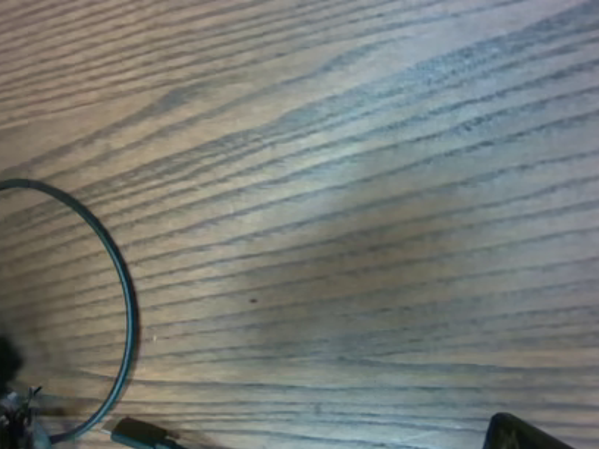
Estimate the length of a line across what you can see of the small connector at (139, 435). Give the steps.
Actual span ≈ 2.9 cm
Opposite edges: (114, 427), (172, 446)
Span in pixels = √((172 - 114)² + (446 - 427)²) = 61 px
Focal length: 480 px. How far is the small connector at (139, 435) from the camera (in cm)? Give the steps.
Distance = focal length × actual span / span in pixels = 480 × 2.9 / 61 = 22.8 cm
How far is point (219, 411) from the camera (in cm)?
21.3
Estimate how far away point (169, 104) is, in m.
0.202
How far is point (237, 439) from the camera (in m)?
0.212
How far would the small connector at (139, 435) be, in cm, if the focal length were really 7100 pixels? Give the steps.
Distance = focal length × actual span / span in pixels = 7100 × 2.9 / 61 = 337.5 cm
